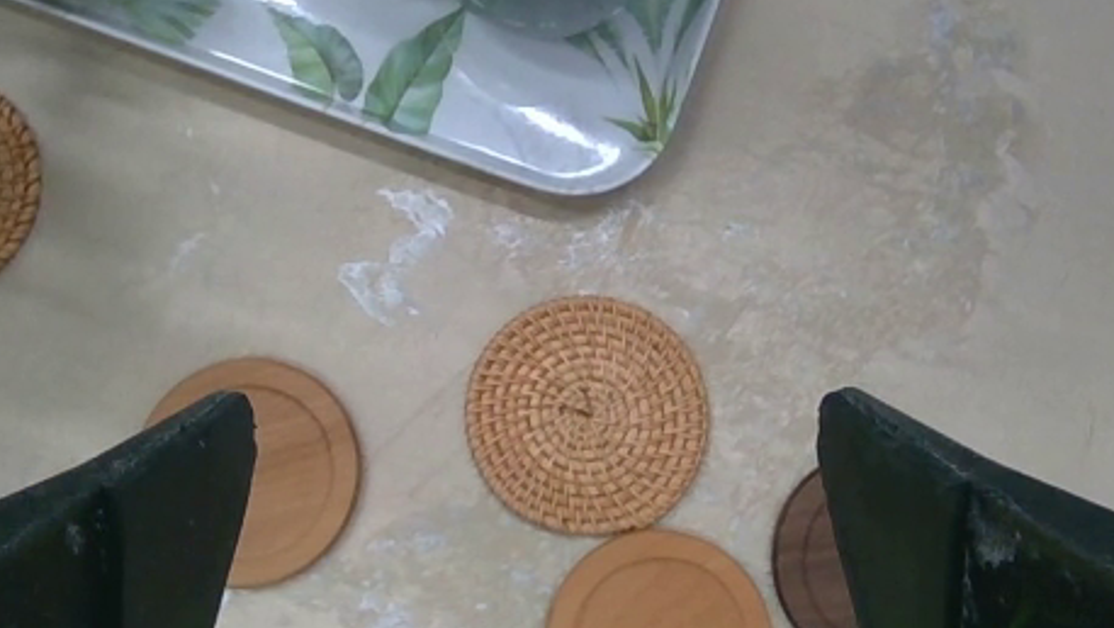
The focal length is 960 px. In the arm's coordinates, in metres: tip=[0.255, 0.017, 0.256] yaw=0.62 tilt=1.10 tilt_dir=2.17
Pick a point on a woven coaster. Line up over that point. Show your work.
Woven coaster: at (587, 402)
Going straight down, the gripper lands at: (511, 464)
Error right in the image ≈ 0.031 m
Error up in the image ≈ 0.025 m
Image right, in the arm's axes = (cos(yaw), sin(yaw)) = (cos(0.62), sin(0.62)) = (0.814, 0.581)
Image up, in the arm's axes = (-sin(yaw), cos(yaw)) = (-0.581, 0.814)
Move = error right × image right + error up × image up = 0.031 × (0.814, 0.581) + 0.025 × (-0.581, 0.814) = (0.011, 0.038) m
New position = tip + move = (0.255, 0.017) + (0.011, 0.038) = (0.266, 0.055) m
Length of the move = √(0.011² + 0.038²) = 0.040 m
Lined up already (within 0.02 m)? 0.040 ≥ 0.02, so no
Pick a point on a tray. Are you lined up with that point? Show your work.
Tray: at (246, 1)
Going straight down, the gripper lands at: (511, 464)
Error right in the image ≈ -0.116 m
Error up in the image ≈ 0.197 m
Image right, in the arm's axes = (cos(yaw), sin(yaw)) = (cos(0.62), sin(0.62)) = (0.814, 0.581)
Image up, in the arm's axes = (-sin(yaw), cos(yaw)) = (-0.581, 0.814)
Move = error right × image right + error up × image up = -0.116 × (0.814, 0.581) + 0.197 × (-0.581, 0.814) = (-0.209, 0.093) m
New position = tip + move = (0.255, 0.017) + (-0.209, 0.093) = (0.046, 0.110) m
Length of the move = √((-0.209)² + 0.093²) = 0.229 m
Lined up (within 0.02 m)? 0.229 ≥ 0.02, so no
